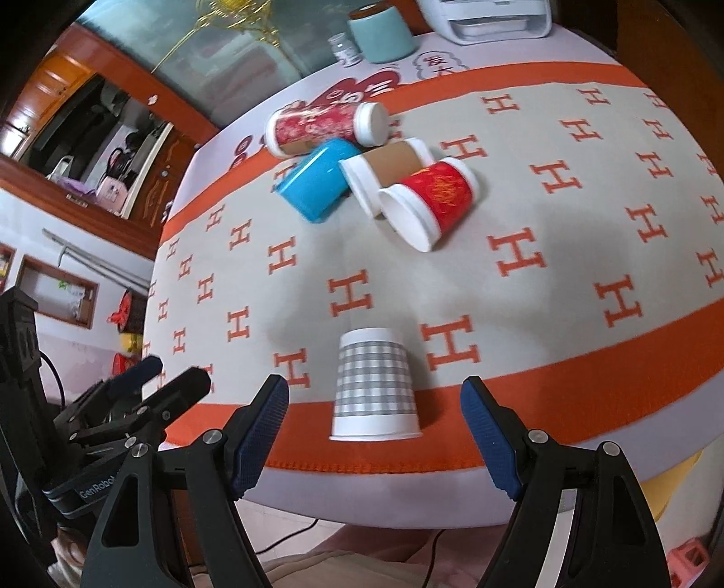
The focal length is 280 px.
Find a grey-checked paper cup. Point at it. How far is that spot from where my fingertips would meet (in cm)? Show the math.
Where the fingertips would meet: pixel (376, 387), depth ~ 12.9 cm
Grey-checked paper cup: pixel (373, 385), depth ~ 19.8 cm
Forward = object depth - fingertip depth = 19.8 - 12.9 = 6.9 cm
Right of the fingertips ~ -0.2 cm
Down from the fingertips ~ 1.8 cm
Straight-line distance = sqrt(forward**2 + right**2 + down**2) = sqrt(6.9**2 + (-0.2)**2 + 1.8**2) = 7.1 cm
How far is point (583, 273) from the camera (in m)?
0.206
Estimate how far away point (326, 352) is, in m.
0.288
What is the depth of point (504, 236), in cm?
24.5
